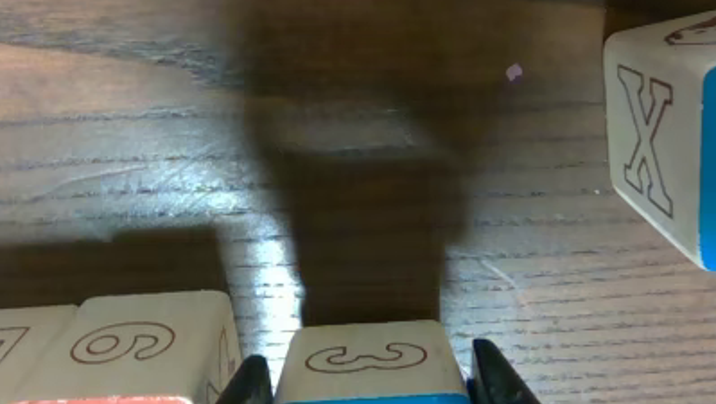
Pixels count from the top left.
Please report the distance between the lens and point (487,33).
=> I'd say 3.9 inches.
I want to know how far point (300,367) is from the camera.
=> 3.8 inches from the camera.
From this vantage point, how far off is point (295,106)?
=> Point (295,106) sits about 4.0 inches away.
Checking: how far is point (174,329) from point (693,18)?
=> About 4.0 inches.
How far apart, point to point, are point (487,33) and point (363,182)?
=> The distance is about 1.3 inches.
